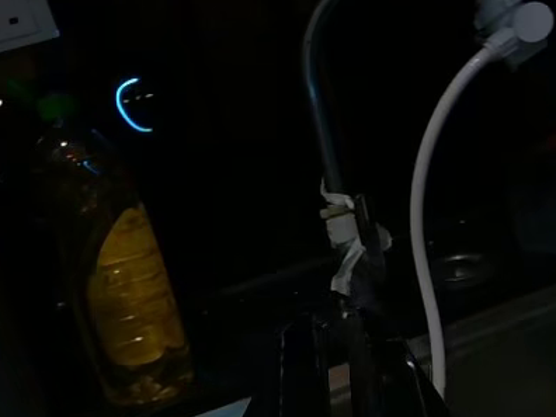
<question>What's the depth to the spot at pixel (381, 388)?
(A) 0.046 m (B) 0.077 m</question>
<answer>B</answer>
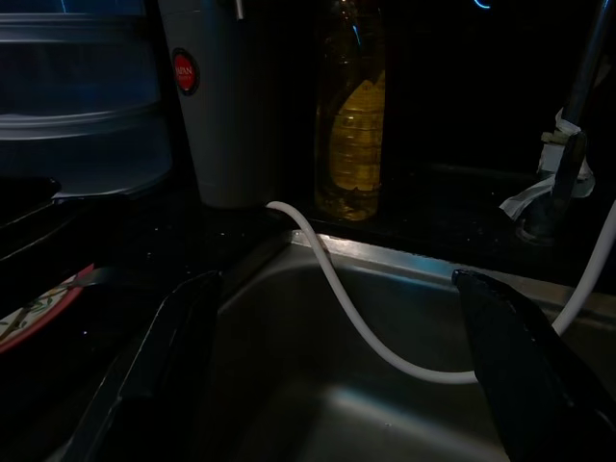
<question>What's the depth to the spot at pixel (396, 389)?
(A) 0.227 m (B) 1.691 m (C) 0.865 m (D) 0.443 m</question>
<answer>D</answer>
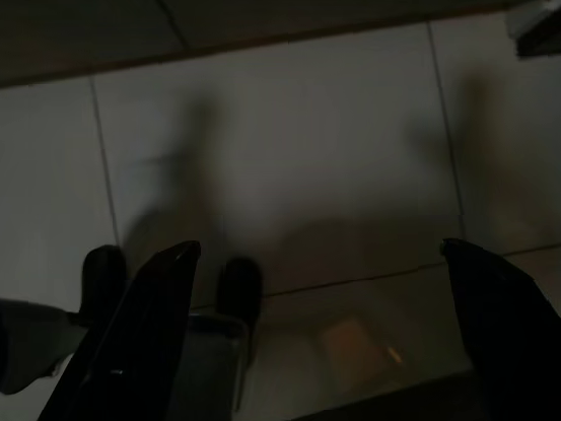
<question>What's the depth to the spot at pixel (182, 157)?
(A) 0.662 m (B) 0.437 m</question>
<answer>A</answer>
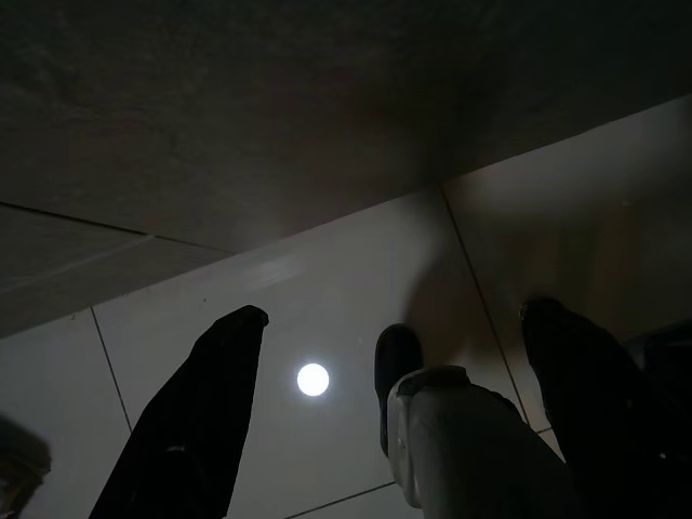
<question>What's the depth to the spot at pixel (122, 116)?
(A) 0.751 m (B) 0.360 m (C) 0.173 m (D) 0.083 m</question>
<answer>C</answer>
